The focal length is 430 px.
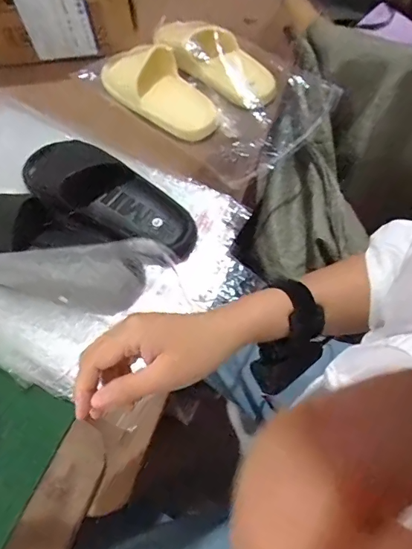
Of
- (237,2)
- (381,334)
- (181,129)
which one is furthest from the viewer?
(237,2)

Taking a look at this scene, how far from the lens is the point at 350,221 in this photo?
2.234ft

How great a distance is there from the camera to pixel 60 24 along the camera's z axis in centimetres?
69.8

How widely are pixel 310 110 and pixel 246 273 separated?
31.8cm

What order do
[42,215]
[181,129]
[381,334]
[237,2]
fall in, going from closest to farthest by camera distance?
[381,334]
[42,215]
[181,129]
[237,2]

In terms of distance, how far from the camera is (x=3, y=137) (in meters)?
0.644

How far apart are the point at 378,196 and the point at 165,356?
0.702 metres

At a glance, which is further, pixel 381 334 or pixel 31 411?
pixel 31 411

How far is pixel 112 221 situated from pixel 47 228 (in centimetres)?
8.3

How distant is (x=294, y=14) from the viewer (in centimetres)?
74.1

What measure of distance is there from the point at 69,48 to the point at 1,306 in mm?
469

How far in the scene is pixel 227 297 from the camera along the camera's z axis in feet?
1.788

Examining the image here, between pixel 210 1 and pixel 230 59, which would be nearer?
pixel 230 59

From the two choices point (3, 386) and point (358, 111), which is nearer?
point (3, 386)

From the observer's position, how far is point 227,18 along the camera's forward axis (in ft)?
2.697

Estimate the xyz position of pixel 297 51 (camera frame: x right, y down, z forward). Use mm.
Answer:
(154, -373, 721)

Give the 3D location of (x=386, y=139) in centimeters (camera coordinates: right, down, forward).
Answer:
(30.8, -23.0, 73.4)

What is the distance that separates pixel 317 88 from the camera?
2.181 ft

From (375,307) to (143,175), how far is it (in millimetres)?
365

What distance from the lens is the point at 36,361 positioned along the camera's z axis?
0.496 meters

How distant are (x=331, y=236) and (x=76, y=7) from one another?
0.536 meters

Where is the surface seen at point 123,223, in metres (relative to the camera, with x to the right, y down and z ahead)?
(-0.109, -0.067, 0.570)

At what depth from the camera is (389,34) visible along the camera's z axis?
3.009 feet
